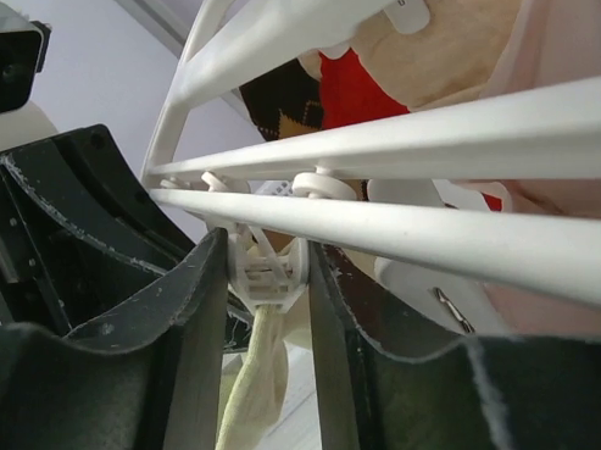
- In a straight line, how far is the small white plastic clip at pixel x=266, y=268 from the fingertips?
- Around 1.2 centimeters.
